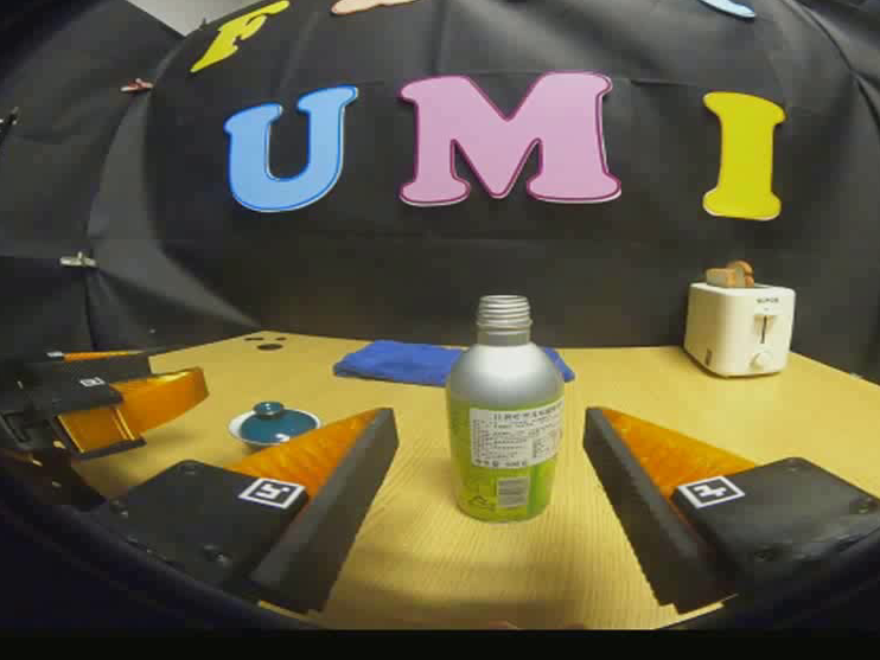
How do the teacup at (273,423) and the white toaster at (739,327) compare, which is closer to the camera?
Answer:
The teacup is closest.
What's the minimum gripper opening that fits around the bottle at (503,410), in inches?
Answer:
It's about 2.5 inches across.
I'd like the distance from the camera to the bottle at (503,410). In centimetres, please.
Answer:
It's about 19.6 centimetres away.
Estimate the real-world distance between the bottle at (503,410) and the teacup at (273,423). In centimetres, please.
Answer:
My estimate is 20.7 centimetres.
